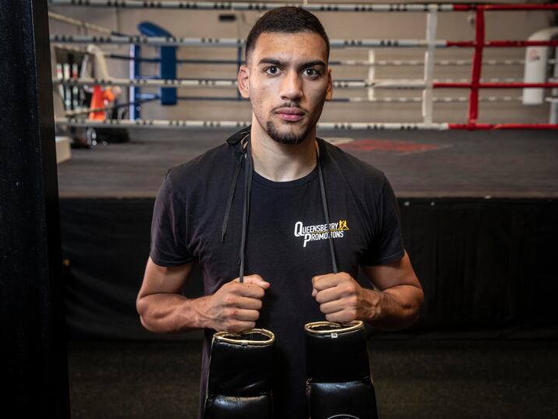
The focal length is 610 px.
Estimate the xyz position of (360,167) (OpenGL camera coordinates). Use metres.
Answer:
(0.18, 0.09, -1.35)

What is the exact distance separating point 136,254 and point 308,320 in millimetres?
1667

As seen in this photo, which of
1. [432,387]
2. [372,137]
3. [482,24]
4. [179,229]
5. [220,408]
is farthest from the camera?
[372,137]

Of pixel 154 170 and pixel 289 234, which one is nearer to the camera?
pixel 289 234

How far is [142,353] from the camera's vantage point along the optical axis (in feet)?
9.30

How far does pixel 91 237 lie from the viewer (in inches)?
109

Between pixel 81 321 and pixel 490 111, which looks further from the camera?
pixel 490 111

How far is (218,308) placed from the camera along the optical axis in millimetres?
1144

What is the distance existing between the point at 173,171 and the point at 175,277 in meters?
0.23

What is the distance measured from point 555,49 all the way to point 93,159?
252 inches

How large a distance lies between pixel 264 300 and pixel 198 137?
4506 millimetres

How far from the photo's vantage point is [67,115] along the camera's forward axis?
4139mm

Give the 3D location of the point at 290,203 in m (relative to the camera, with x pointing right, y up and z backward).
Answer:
(0.02, 0.01, -1.26)

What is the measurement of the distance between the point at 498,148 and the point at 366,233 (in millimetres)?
3698

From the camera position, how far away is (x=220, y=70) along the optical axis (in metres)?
9.66

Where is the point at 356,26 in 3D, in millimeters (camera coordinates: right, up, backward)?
(1203, 2830, -9502)

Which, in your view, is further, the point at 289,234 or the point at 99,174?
the point at 99,174

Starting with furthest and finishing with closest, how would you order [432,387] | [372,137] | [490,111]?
1. [490,111]
2. [372,137]
3. [432,387]

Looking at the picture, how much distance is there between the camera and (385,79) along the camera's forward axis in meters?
9.72

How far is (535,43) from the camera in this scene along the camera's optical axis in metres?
3.49

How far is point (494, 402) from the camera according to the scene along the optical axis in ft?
7.82

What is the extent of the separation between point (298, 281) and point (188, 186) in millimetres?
299

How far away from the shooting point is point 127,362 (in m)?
2.75
